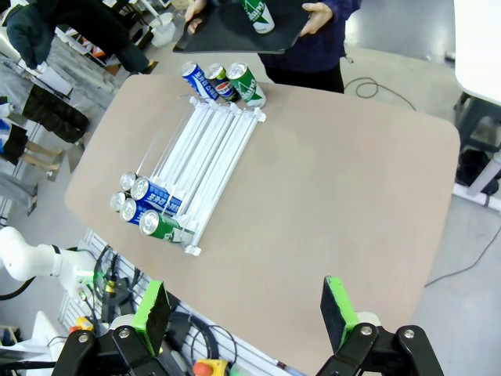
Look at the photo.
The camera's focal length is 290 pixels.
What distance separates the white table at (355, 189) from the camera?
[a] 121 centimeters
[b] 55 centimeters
b
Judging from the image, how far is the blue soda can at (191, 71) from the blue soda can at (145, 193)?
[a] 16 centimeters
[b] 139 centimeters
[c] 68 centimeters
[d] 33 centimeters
d
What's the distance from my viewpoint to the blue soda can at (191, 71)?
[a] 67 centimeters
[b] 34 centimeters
a
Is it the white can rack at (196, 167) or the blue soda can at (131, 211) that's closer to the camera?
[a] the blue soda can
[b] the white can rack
a
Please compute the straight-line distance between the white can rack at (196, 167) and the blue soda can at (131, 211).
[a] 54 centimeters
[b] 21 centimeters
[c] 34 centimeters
b
